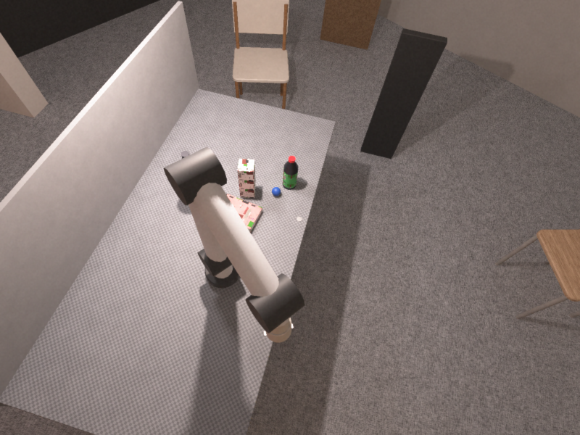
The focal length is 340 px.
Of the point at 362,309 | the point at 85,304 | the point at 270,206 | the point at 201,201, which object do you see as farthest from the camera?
the point at 362,309

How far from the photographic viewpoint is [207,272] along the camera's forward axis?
52.11 inches

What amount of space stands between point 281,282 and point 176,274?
0.65 meters

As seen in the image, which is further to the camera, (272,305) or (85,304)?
(85,304)

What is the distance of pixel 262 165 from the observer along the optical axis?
65.52 inches

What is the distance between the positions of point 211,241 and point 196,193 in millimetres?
282

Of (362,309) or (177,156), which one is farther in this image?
(362,309)

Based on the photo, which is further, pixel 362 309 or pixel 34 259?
pixel 362 309

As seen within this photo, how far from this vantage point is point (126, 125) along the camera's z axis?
1.37 meters

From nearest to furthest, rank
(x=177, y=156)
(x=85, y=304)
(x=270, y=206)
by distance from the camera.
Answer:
(x=85, y=304) < (x=270, y=206) < (x=177, y=156)

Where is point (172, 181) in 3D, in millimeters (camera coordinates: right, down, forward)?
(-280, -86, 807)

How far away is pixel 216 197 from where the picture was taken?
32.13 inches

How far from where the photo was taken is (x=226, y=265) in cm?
121.0

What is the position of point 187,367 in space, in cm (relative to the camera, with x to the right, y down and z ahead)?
(-35.7, 52.4, 117.7)

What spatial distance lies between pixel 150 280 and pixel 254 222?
0.47 meters

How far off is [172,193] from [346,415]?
1517 mm

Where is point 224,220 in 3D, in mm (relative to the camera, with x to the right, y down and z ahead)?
(-159, 8, 817)

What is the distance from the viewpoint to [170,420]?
3.590 ft

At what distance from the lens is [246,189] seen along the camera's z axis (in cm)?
150.4

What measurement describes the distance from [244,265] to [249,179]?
0.68 metres

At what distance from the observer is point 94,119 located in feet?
3.90

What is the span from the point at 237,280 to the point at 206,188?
62.7 centimetres

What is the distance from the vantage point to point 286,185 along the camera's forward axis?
5.157 ft
